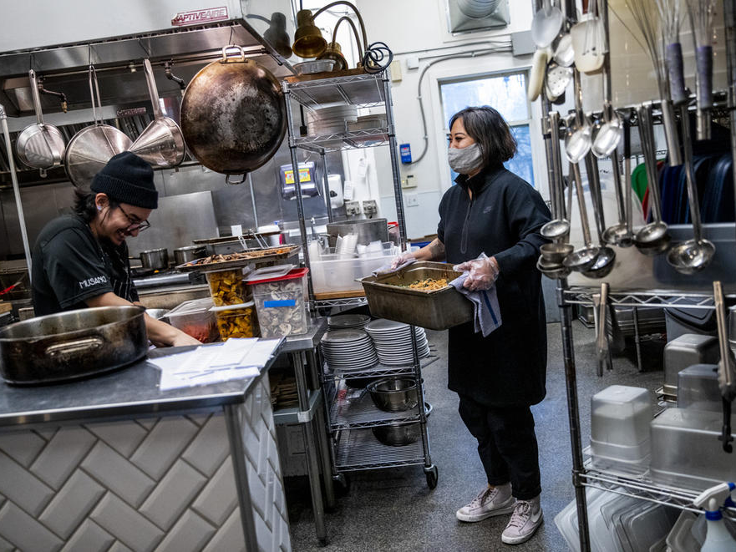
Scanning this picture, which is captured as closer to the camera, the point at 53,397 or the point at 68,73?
the point at 53,397

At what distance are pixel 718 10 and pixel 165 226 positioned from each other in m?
4.84

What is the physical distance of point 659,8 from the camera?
147 cm

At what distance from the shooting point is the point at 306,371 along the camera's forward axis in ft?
9.51

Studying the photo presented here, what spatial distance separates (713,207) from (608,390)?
61 centimetres

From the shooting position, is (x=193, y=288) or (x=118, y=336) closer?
(x=118, y=336)

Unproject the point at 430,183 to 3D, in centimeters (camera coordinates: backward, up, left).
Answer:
(-643, 97, -66)

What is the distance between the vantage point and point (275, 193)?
558 cm

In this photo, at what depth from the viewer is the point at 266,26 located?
9.59 feet

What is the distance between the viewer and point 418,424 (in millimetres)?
3200

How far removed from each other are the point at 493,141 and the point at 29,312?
11.0 ft

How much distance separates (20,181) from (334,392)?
151 inches

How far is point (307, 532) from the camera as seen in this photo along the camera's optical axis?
271 centimetres

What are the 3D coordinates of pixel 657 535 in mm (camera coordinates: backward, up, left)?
(-1836, -778, -868)

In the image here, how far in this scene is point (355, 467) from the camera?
9.65ft

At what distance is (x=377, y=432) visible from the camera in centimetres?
317

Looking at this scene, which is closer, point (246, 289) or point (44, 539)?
point (44, 539)

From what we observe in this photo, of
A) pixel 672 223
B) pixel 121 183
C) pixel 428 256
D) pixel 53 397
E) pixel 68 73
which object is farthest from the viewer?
pixel 68 73

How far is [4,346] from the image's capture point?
4.99ft

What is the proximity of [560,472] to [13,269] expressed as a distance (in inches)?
186

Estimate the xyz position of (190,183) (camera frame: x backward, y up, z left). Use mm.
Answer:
(-5531, 833, 1599)

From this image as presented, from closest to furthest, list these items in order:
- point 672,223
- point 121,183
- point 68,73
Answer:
point 672,223 < point 121,183 < point 68,73

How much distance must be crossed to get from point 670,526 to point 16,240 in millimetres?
5710
